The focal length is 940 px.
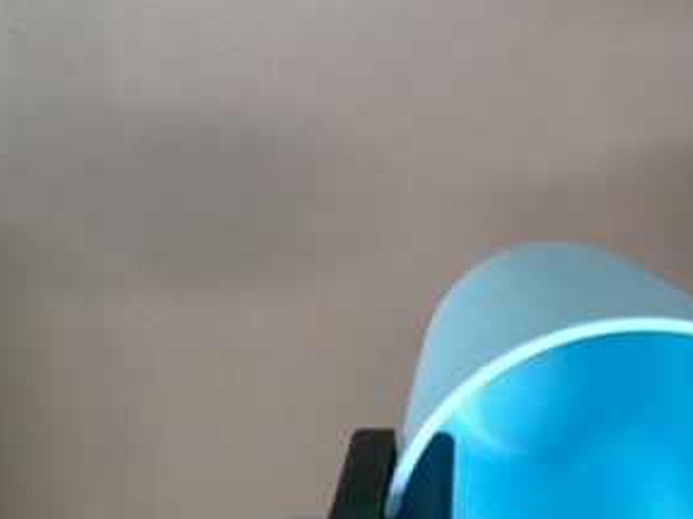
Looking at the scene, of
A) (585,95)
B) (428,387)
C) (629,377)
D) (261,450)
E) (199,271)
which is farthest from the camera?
(261,450)

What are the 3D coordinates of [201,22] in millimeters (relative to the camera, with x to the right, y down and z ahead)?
(-53, -88, 349)

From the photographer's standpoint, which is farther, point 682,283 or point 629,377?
point 682,283

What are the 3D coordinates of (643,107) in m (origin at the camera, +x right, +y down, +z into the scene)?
(0.108, -0.055, 0.329)

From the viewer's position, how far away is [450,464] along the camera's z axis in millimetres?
153

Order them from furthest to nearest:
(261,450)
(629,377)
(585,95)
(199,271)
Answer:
(261,450)
(199,271)
(585,95)
(629,377)

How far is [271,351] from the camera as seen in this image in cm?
39.4

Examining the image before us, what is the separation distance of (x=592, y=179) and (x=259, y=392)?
0.164m

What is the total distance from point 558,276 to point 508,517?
6.7 centimetres

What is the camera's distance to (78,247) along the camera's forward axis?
0.393 m

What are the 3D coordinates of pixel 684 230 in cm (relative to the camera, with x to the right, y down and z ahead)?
(12.8, -1.1, 34.3)

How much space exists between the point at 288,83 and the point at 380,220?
63 millimetres

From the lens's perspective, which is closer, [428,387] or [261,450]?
[428,387]

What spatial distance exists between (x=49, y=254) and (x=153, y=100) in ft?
0.267

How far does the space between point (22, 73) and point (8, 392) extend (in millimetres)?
140

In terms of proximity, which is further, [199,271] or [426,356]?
[199,271]

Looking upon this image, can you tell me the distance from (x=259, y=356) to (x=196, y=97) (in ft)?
0.358

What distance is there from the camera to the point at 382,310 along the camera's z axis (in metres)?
0.378

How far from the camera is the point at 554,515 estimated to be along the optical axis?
0.212 metres

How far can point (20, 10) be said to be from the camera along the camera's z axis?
14.17 inches

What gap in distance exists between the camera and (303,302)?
38.4 centimetres

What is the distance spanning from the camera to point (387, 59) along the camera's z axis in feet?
1.117

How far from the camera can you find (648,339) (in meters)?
0.220
